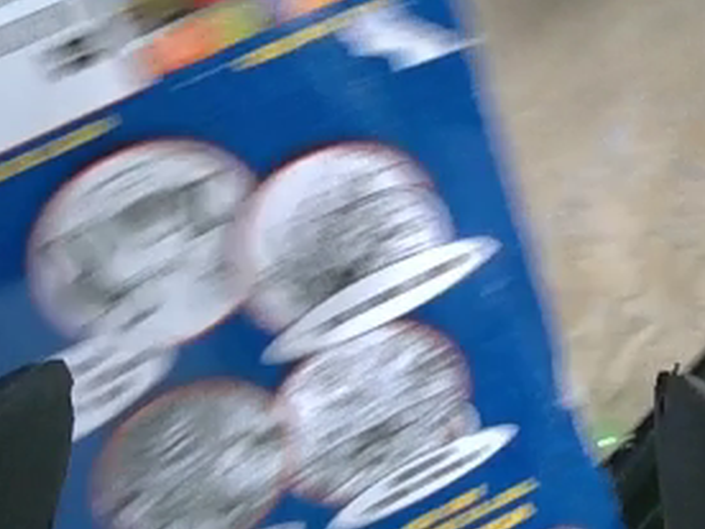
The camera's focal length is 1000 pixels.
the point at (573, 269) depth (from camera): 24.7 cm
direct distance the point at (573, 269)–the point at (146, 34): 12.7 cm
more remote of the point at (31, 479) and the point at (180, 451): The point at (180, 451)
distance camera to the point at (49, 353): 18.2 cm
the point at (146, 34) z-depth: 16.6 cm
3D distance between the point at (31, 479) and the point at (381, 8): 9.7 cm
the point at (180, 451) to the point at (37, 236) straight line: 5.2 cm
